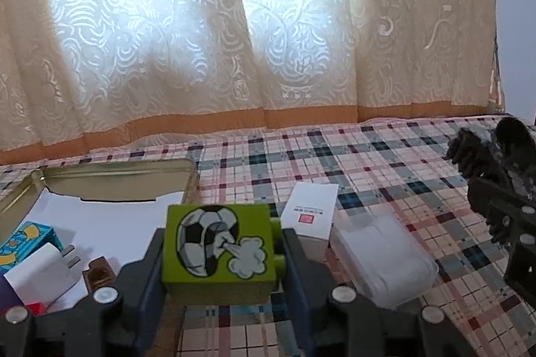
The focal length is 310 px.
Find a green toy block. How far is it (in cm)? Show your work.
Position in the image: (217, 249)
Edge pixels: (163, 254), (275, 254)
Size in pixels = 275 - 163 = 112 px
Actual size ≈ 3.8 cm
Distance = focal length * actual size / size in pixels = 310 * 3.8 / 112 = 10.5 cm
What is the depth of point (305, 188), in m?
0.27
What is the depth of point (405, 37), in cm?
38.3
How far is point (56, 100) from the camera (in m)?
0.42
